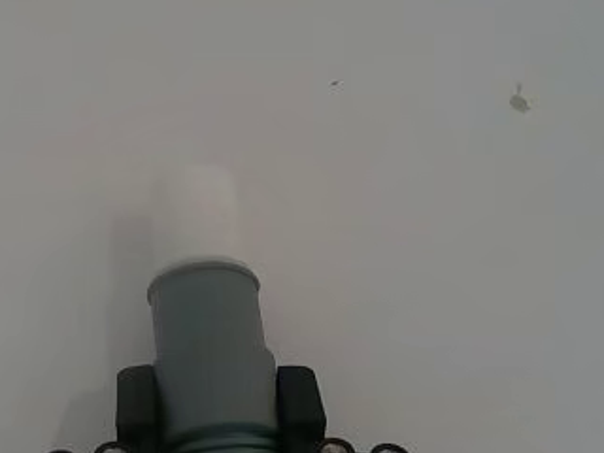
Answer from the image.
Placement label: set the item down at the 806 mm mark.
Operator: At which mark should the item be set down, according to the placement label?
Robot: 806 mm
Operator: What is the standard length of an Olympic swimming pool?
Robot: 50 metres
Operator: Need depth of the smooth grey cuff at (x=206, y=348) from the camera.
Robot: approximately 5.8 inches
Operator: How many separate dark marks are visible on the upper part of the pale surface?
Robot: Two
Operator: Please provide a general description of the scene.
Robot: A smooth grey cylindrical object with a pale, whitish end rises from the bottom of the view, with a black gripper finger on either side of it. Behind it is a plain, pale surface with a soft shadow to the left and small marks near the top. The lighting is dim and the scene is otherwise uncluttered.
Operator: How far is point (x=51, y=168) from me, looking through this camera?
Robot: approximately 7.8 inches
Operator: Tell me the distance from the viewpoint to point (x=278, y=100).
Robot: approximately 8.1 inches
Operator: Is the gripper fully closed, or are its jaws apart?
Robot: Jaws apart
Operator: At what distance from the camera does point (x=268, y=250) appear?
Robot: approximately 7.2 inches
